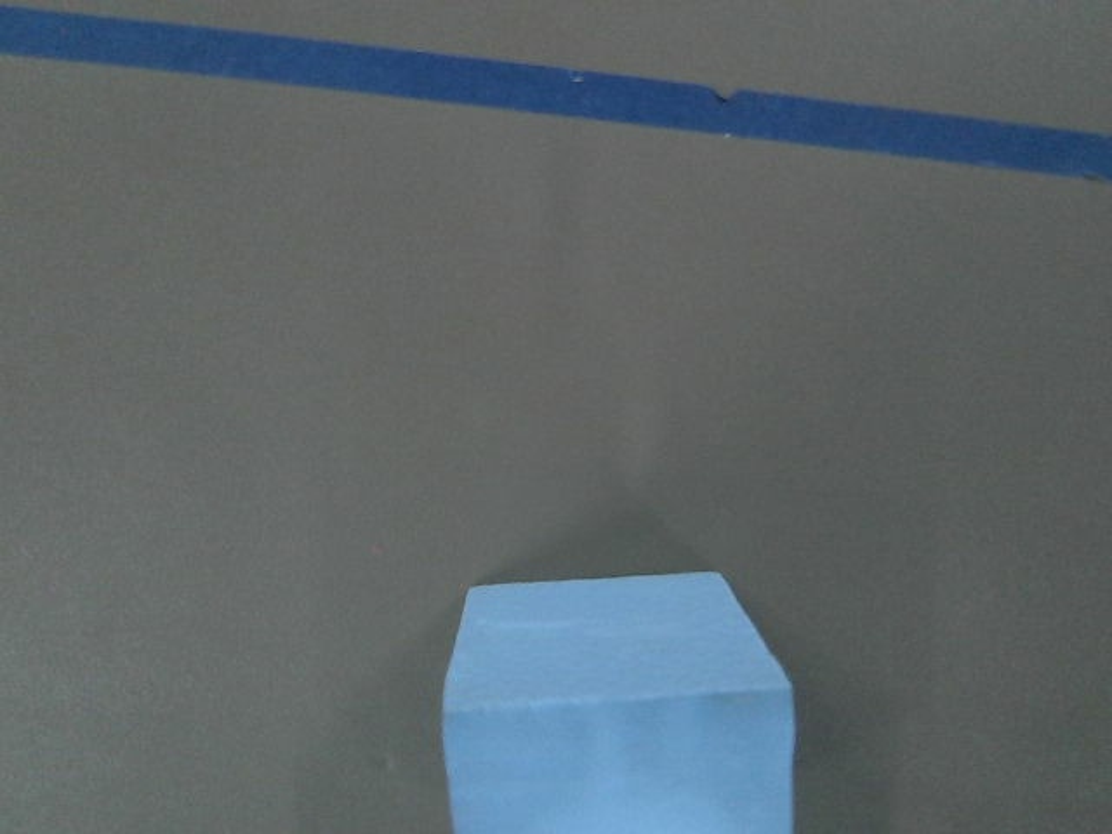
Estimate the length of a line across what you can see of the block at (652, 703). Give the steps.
Actual size ≈ 5.6 cm
Edges: (443, 703), (791, 703)
Size in the image = 791 - 443 = 348 px
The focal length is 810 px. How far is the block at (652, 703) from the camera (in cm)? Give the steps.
Distance = focal length × actual size / size in the image = 810 × 5.6 / 348 = 13.0 cm
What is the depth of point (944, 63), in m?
0.178
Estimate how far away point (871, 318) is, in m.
0.185
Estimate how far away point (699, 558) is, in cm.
19.2
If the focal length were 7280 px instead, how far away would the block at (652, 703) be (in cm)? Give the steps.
Distance = focal length × actual size / size in the image = 7280 × 5.6 / 348 = 117.1 cm
